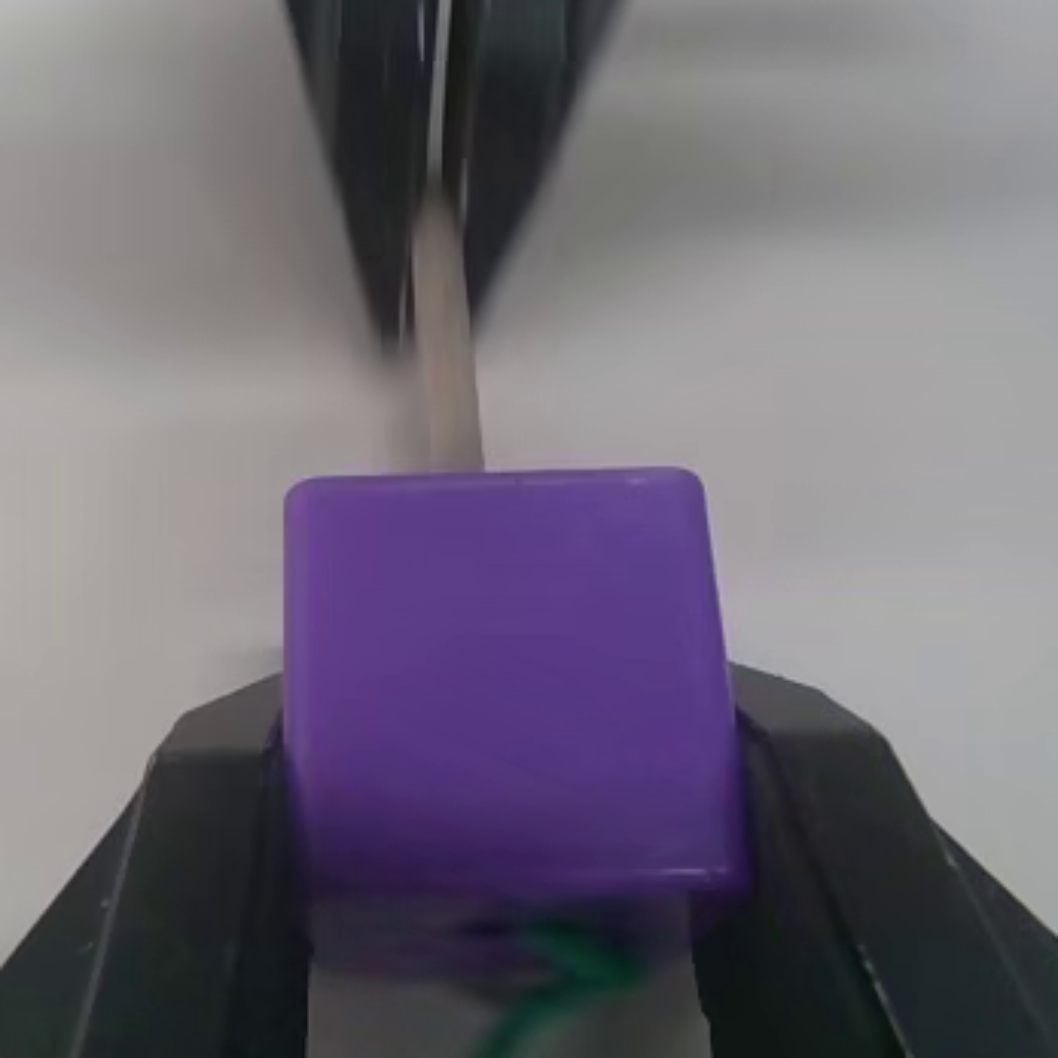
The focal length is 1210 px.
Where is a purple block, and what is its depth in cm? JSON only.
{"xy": [507, 678], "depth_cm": 7.6}
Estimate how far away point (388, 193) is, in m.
0.099
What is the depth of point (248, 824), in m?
0.069
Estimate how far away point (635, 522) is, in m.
0.080
